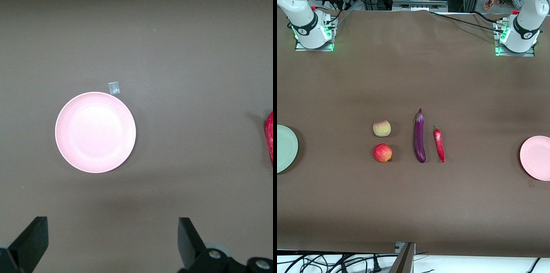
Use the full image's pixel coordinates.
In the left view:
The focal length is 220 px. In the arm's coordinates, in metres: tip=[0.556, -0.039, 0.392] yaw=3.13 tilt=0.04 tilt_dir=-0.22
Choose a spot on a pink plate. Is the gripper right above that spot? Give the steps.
Pink plate: at (95, 132)
Going straight down, the gripper lands at: (128, 151)
Offset right in the image ≈ -0.084 m
Offset up in the image ≈ 0.050 m
Image right, in the arm's axes = (cos(yaw), sin(yaw)) = (cos(3.13), sin(3.13)) = (-1.000, 0.012)
Image up, in the arm's axes = (-sin(yaw), cos(yaw)) = (-0.012, -1.000)
Move = offset right × image right + offset up × image up = -0.084 × (-1.000, 0.012) + 0.050 × (-0.012, -1.000) = (0.083, -0.051) m
Target = tip + move = (0.556, -0.039) + (0.083, -0.051) = (0.639, -0.090) m
Length of the move = √(0.083² + (-0.051)²) = 0.097 m
Lined up (within 0.02 m)? 0.097 ≥ 0.02, so no
